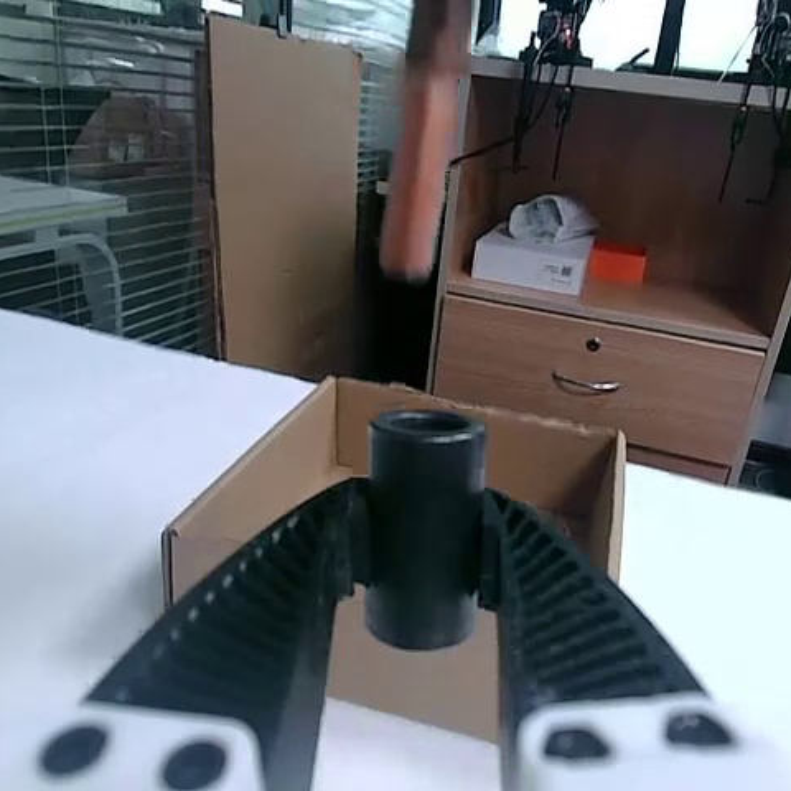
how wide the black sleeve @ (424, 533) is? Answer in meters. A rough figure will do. 0.02
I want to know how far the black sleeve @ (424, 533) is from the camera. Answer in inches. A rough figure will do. 5
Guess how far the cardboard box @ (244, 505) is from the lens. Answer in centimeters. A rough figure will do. 28
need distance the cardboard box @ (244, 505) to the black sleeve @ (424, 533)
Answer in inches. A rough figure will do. 7
